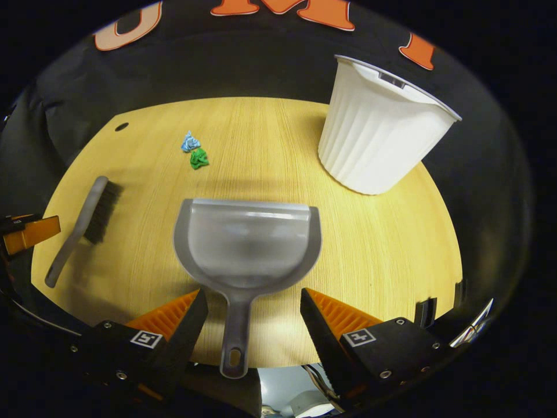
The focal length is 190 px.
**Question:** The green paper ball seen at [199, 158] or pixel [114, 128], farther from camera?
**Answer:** pixel [114, 128]

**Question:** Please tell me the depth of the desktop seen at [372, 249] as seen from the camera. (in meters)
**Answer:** 0.259

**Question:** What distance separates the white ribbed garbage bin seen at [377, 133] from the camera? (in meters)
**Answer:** 0.198

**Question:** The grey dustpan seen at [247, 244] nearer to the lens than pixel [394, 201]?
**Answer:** Yes.

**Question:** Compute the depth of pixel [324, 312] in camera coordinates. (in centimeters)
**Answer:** 10.9

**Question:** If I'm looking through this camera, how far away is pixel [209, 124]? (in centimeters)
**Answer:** 39.9

